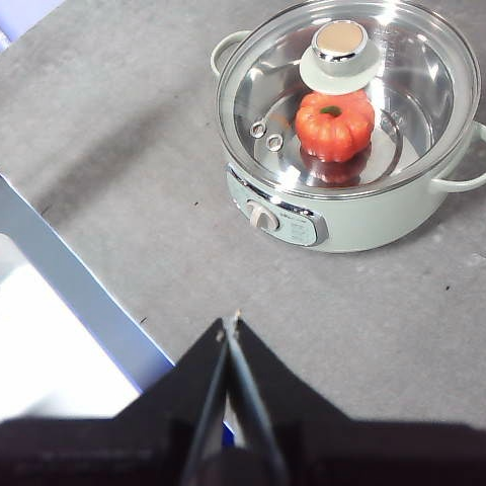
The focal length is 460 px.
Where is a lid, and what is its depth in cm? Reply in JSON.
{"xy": [423, 91], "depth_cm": 46.6}
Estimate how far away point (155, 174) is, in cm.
60.3
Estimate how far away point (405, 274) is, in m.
0.48
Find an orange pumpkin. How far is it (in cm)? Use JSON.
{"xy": [334, 124], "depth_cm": 45.0}
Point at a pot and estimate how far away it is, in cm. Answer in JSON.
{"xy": [373, 213], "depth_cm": 40.3}
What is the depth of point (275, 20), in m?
0.47
